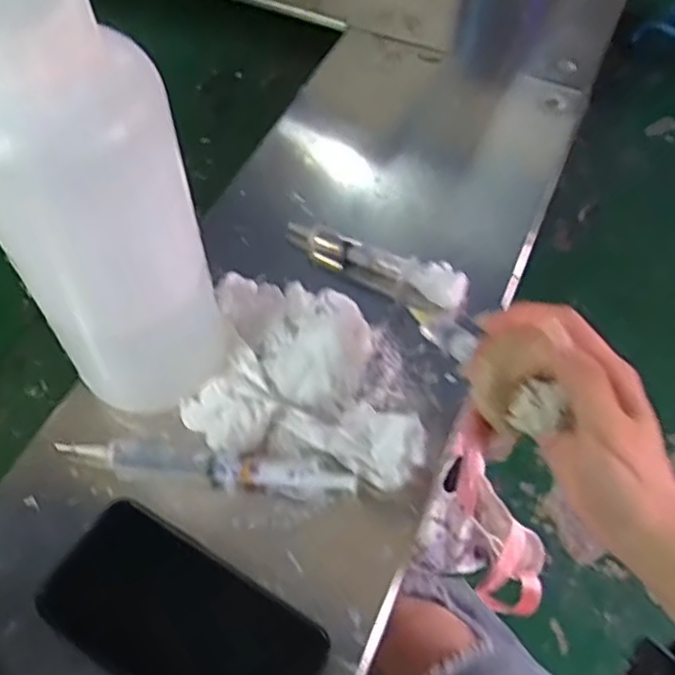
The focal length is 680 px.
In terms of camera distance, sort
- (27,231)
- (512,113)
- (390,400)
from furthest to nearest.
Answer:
1. (512,113)
2. (390,400)
3. (27,231)

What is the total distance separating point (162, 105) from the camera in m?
0.31

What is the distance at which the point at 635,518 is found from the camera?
0.33 meters

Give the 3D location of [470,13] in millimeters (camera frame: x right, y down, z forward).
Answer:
(168, -409, 863)

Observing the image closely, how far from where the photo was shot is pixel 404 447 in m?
0.40

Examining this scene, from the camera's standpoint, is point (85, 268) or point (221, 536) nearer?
point (85, 268)

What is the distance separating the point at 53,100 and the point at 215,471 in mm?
222

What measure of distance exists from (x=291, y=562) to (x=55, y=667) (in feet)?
0.44

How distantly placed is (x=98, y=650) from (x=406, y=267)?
0.986 ft

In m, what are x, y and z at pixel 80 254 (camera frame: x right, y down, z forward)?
(-0.119, -0.038, 0.317)

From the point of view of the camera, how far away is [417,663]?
50.6 cm

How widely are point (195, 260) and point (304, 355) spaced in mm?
90

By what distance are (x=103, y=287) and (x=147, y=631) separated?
176 mm

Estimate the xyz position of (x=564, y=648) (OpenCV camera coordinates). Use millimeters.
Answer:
(348, 475, 1047)

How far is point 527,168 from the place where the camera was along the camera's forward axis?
0.58m

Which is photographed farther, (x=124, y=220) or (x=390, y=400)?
(x=390, y=400)

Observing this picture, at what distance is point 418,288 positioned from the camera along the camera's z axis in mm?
480

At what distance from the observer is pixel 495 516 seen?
95.5 centimetres

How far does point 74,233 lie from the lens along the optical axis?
0.30m

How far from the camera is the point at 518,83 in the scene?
61.3cm

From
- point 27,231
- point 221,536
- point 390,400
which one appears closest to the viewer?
point 27,231

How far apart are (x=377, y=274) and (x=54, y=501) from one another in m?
0.26

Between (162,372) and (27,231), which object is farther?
(162,372)
